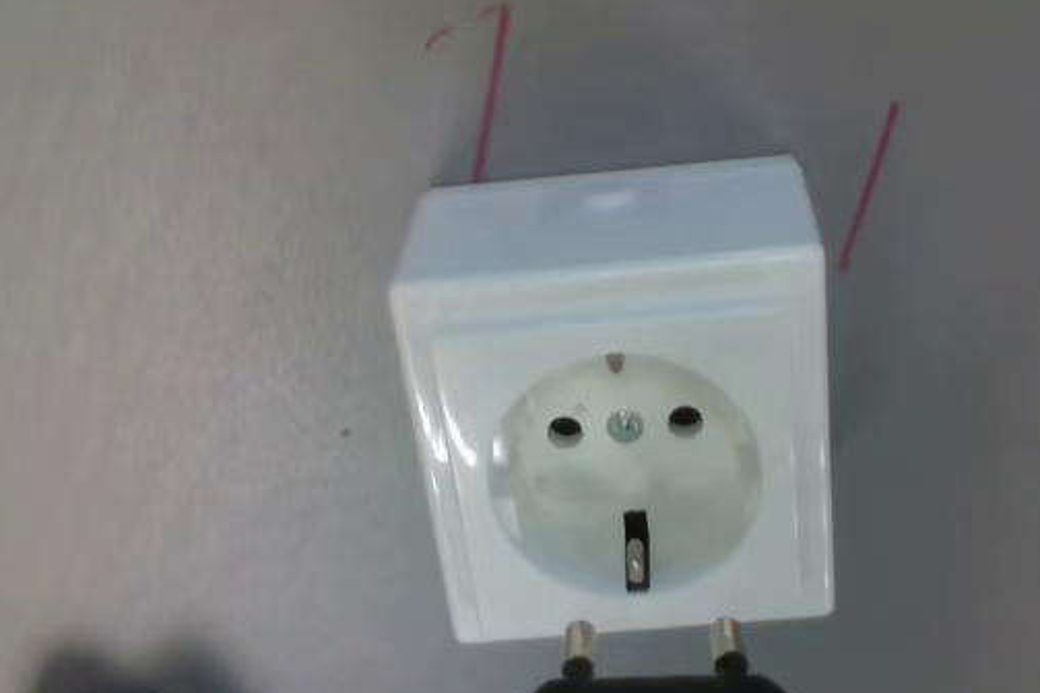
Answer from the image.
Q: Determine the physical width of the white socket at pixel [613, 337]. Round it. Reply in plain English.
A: Side to side, the width of the white socket at pixel [613, 337] is about 2 in.
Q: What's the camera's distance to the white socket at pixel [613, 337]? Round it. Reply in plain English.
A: The estimated depth of the white socket at pixel [613, 337] from the camera is 7 in.
